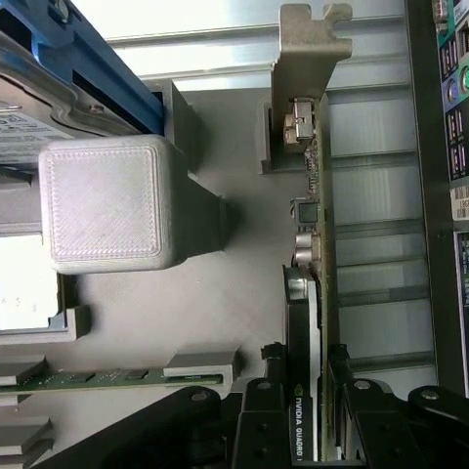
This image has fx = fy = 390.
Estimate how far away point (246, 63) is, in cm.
22.5
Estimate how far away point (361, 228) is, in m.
0.228
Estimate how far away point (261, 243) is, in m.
0.223
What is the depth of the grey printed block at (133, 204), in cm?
8.1
